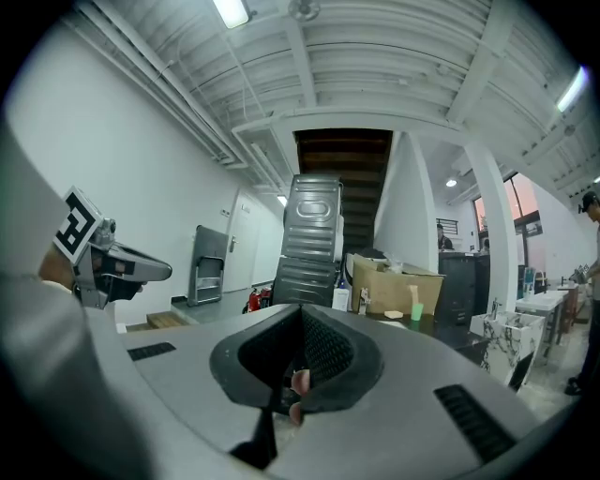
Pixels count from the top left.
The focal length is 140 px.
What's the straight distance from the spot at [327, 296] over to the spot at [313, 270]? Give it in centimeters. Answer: 24.7
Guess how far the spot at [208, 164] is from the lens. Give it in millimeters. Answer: 1906
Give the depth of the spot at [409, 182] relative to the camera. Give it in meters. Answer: 1.331
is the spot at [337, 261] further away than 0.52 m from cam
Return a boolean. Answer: True
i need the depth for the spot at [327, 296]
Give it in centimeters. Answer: 109.5
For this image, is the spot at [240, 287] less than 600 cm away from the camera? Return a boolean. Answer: True
